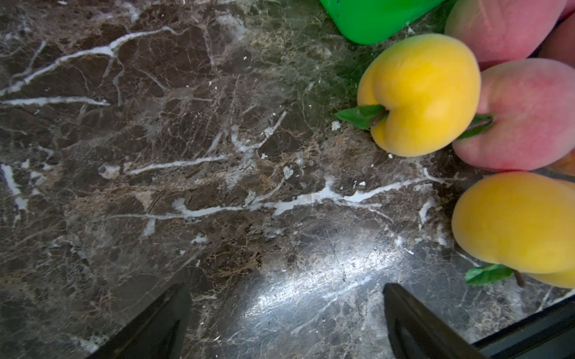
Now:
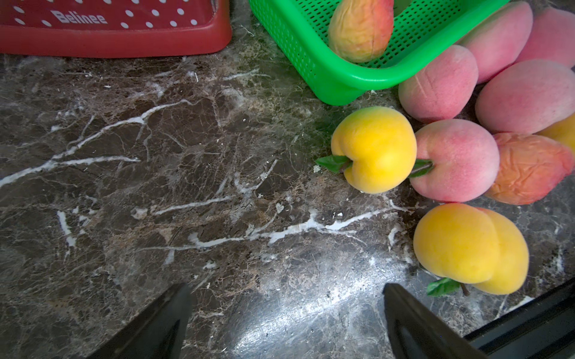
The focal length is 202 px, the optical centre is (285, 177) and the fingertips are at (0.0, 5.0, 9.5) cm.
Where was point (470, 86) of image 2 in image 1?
[555, 13]
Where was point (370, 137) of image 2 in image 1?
[424, 70]
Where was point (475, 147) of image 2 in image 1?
[567, 91]
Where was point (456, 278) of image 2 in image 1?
[516, 265]
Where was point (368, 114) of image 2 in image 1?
[419, 40]
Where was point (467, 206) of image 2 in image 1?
[537, 176]
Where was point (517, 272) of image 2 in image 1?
out of view
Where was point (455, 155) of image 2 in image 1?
[535, 104]
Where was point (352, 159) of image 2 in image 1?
[388, 108]
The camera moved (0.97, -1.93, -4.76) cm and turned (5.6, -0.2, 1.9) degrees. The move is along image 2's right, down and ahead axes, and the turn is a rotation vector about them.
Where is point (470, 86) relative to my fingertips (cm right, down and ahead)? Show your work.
Same point in image 1: (555, 13)
Lens distortion: small
Without the rotation = (555, 13) rotated by (-5.6, 0.2, -1.9) degrees = (533, 35)
Disparity in x = 533 - 470 = 63 px
Pixels from centre = 533 - 285 = 248 px
Depth = (focal length * move right - pixels from centre * move ahead) / disparity = (202 * 0.97 - 248 * (-4.76)) / 63 = (195.94 - (-1180.48)) / 63 = 1376.42 / 63 = 21.8 cm
Right of the camera ≈ 20.1 cm
Down from the camera ≈ -9.4 cm
Offset = (right, down, depth) - fingertips = (20.1, -9.4, 21.8) - (0.0, 5.0, 9.5) = (20.1, -14.4, 12.3) cm
Between the fingers? no
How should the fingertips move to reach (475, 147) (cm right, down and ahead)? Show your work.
Same point in image 1: (567, 91)
Lens distortion: small
Without the rotation = (567, 91) rotated by (-5.6, 0.2, -1.9) degrees = (556, 104)
Disparity in x = 556 - 475 = 81 px
Pixels from centre = 556 - 285 = 271 px
Depth = (focal length * move right - pixels from centre * move ahead) / disparity = (202 * 0.97 - 271 * (-4.76)) / 81 = (195.94 - (-1289.96)) / 81 = 1485.9 / 81 = 18.3 cm
Right of the camera = (x - centre x) * depth / focal length = (475 - 285) * 18.3 / 202 = 17.2 cm
Down from the camera = (y - centre y) * depth / focal length = (147 - 177) * 18.3 / 202 = -2.7 cm
Offset = (right, down, depth) - fingertips = (17.2, -2.7, 18.3) - (0.0, 5.0, 9.5) = (17.2, -7.7, 8.8) cm
Between the fingers? no
